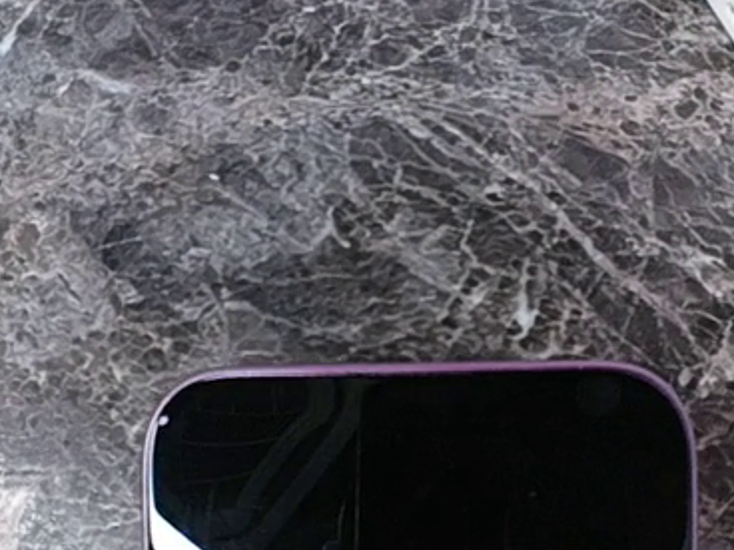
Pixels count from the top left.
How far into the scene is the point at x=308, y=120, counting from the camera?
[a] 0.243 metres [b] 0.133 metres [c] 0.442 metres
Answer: b
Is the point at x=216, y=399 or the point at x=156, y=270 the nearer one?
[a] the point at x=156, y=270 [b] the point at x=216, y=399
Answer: b
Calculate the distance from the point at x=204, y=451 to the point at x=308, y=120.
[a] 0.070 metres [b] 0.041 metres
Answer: a
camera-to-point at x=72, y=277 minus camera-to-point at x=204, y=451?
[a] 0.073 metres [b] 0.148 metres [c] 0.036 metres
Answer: c
